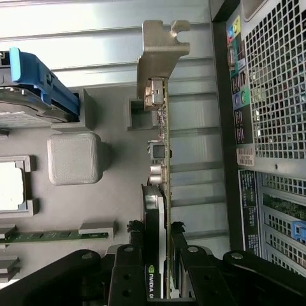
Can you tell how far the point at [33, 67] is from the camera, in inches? 5.0 in.
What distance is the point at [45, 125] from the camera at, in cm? 26.1 cm.
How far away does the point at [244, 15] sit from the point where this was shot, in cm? 23.2 cm.
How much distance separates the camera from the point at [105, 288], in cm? 9.8 cm.
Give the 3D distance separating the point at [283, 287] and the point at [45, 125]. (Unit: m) 0.248 m.
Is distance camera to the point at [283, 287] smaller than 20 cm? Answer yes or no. Yes.
